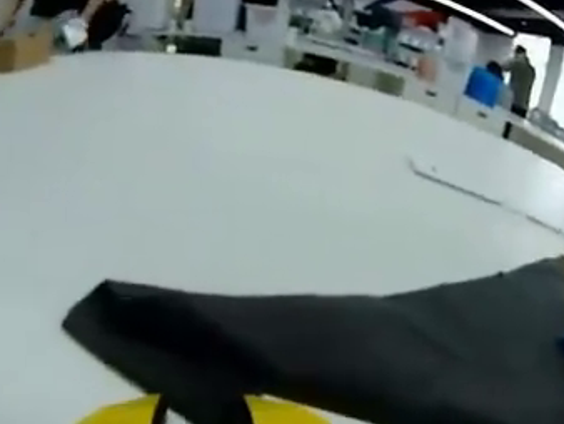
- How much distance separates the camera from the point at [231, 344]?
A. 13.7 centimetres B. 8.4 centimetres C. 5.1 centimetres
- A.
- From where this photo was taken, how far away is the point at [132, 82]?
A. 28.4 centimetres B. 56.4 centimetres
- B.
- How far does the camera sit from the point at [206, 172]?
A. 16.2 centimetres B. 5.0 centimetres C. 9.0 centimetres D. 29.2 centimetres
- D.
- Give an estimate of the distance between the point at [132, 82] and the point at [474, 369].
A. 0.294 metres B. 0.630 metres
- B.
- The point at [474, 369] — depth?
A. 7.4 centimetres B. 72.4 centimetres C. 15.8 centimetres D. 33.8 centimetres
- C.
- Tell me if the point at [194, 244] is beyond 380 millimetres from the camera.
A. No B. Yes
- A.
